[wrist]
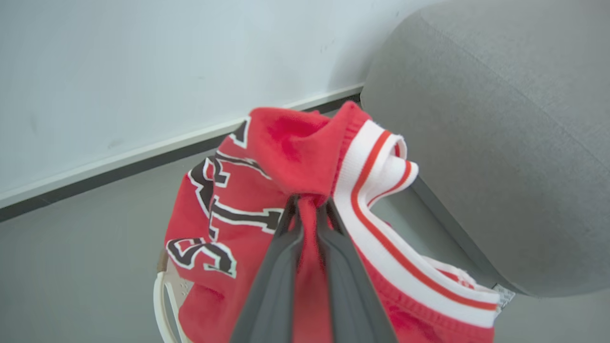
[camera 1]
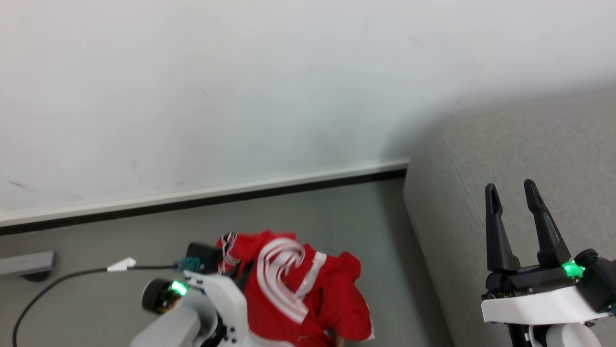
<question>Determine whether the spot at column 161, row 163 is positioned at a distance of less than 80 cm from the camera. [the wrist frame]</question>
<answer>yes</answer>
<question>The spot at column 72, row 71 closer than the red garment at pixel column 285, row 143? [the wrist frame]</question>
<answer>no</answer>
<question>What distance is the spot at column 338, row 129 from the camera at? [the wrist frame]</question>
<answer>around 9.9 cm</answer>
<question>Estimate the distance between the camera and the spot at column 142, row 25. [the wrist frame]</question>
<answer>around 33.6 cm</answer>
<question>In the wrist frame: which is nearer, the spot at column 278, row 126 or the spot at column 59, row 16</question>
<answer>the spot at column 278, row 126</answer>
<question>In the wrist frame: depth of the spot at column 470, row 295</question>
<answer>around 10.5 cm</answer>
